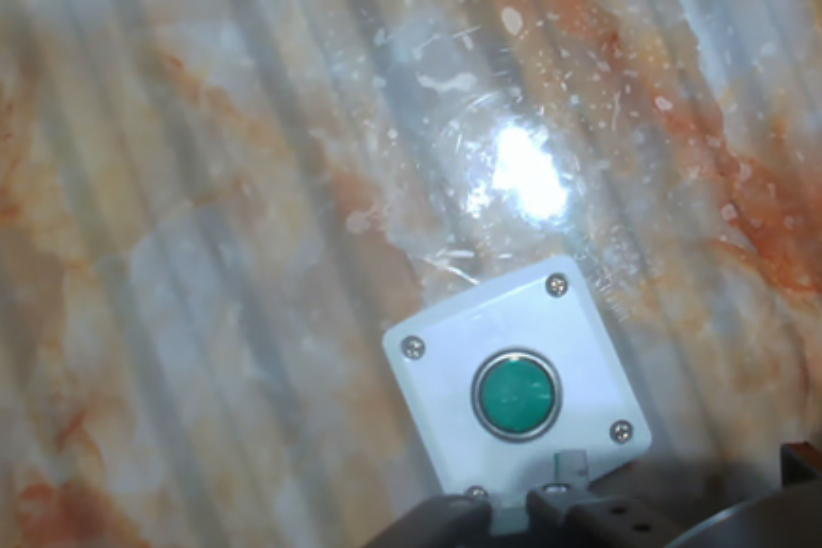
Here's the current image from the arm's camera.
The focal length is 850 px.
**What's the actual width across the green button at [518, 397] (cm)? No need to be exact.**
Approximately 2 centimetres.

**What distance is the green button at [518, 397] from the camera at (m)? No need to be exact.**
0.27 metres or so.

